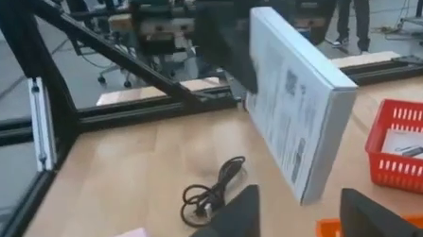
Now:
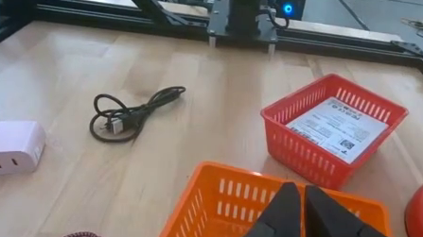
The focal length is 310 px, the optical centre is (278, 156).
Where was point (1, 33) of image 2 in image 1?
[60, 155]
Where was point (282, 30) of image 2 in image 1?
hidden
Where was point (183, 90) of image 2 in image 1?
[243, 159]
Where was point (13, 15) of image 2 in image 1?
[61, 135]
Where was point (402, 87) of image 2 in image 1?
[421, 96]
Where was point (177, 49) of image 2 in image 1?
[213, 123]
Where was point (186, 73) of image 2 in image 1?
[233, 142]
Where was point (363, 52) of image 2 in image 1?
[373, 76]
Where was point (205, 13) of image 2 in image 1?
[219, 82]
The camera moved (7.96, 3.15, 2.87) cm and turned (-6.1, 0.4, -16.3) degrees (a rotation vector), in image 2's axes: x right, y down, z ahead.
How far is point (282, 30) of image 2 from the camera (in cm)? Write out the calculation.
Match in image 1: hidden, so can't triangulate
Depth by eye: about 61.6 cm
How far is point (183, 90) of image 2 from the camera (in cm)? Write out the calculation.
Match in image 1: (243, 159)
Lens distortion: small
Corrected for the turn = (243, 159) rotated by (6.1, -0.4, 16.3) degrees = (246, 116)
Disparity in x = 246 - 183 = 63 px
Pixels from centre = 246 - 278 = -32 px
Depth = (focal length * move right - pixels from centre * move ahead) / disparity = (310 * 7.96 - (-32) * 2.87) / 63 = (2467.6 - (-91.84)) / 63 = 2559.44 / 63 = 40.6 cm
